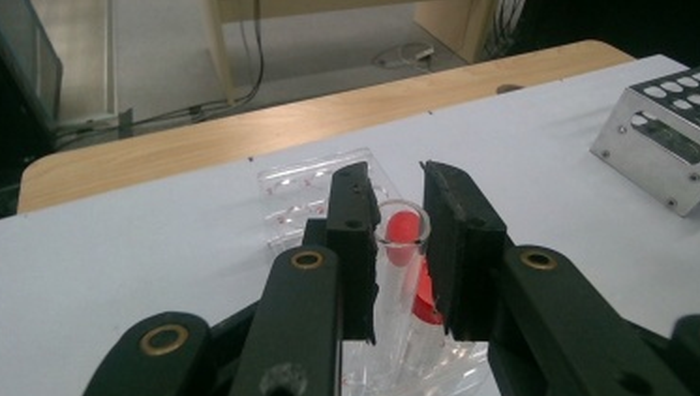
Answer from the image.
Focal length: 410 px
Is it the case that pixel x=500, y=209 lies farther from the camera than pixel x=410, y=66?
No.
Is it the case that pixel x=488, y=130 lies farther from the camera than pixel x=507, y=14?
No.
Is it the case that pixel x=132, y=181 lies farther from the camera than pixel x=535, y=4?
No.
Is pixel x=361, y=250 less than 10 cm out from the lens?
Yes.
